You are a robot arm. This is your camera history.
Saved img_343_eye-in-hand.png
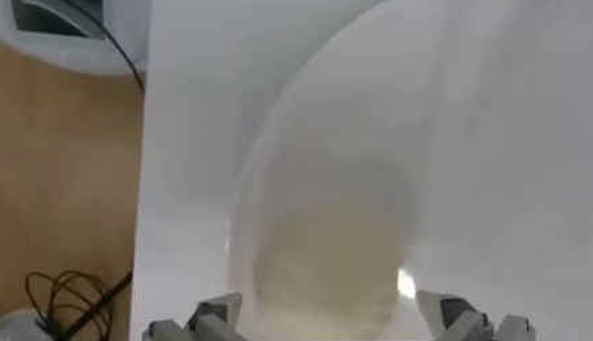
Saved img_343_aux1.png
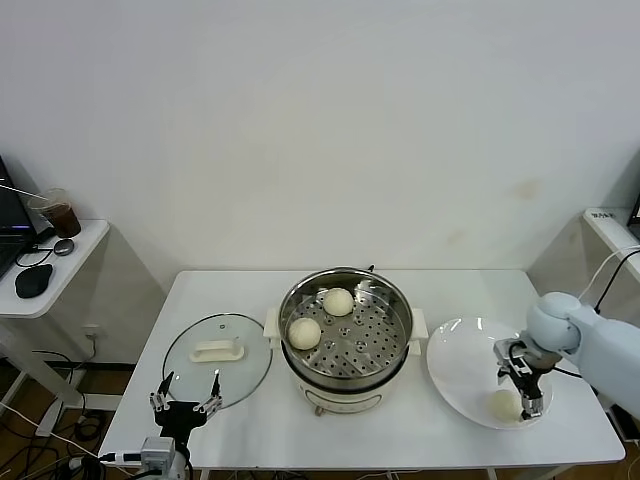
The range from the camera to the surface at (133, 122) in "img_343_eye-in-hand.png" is 42 inches.
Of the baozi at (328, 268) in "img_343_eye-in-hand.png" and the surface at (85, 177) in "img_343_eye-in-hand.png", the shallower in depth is the baozi at (328, 268) in "img_343_eye-in-hand.png".
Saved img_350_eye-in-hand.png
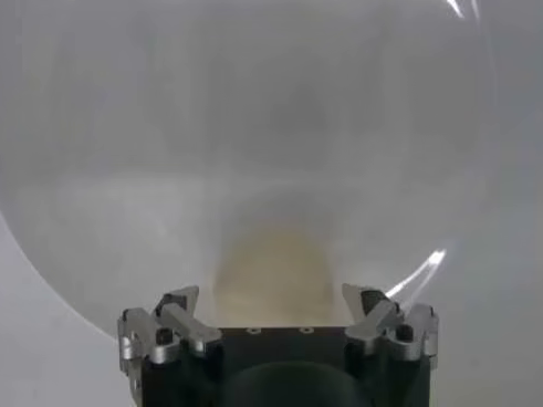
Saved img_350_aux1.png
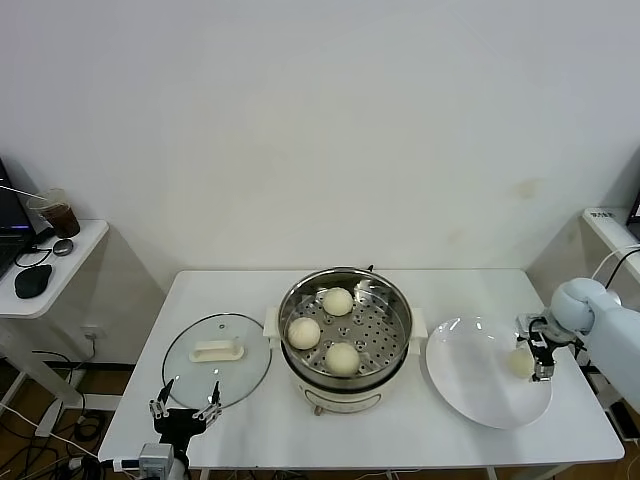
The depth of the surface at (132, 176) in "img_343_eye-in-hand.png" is 42 inches.
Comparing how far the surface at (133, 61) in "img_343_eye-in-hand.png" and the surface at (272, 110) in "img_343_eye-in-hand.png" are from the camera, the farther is the surface at (133, 61) in "img_343_eye-in-hand.png".
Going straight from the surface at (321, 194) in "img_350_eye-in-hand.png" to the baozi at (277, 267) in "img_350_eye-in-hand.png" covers 2 inches.
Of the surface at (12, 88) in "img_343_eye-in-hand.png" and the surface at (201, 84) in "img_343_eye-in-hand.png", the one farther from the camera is the surface at (12, 88) in "img_343_eye-in-hand.png".
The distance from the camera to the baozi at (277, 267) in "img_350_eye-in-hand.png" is 10 inches.
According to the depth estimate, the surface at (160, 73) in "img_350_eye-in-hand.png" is 9 inches from the camera.
